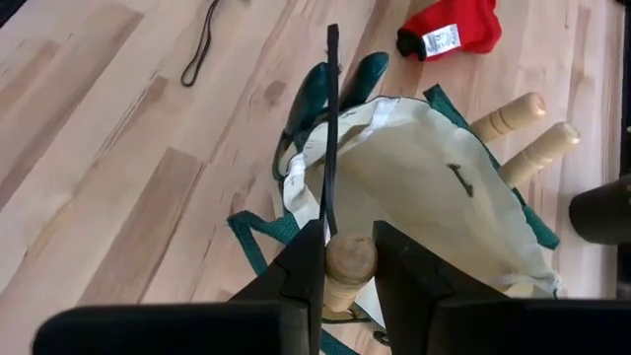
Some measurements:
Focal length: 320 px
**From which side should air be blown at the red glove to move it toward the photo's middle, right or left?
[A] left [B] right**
B

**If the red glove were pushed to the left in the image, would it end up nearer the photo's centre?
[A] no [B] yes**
B

